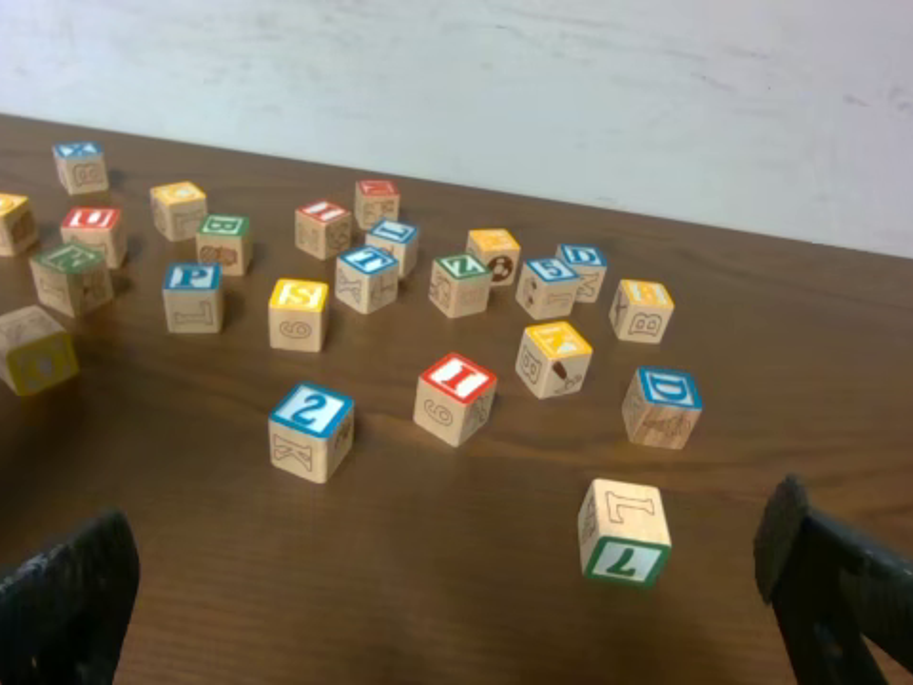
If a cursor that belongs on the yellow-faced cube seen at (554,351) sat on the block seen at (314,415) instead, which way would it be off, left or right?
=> left
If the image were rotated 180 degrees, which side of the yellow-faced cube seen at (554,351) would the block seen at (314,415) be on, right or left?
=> right
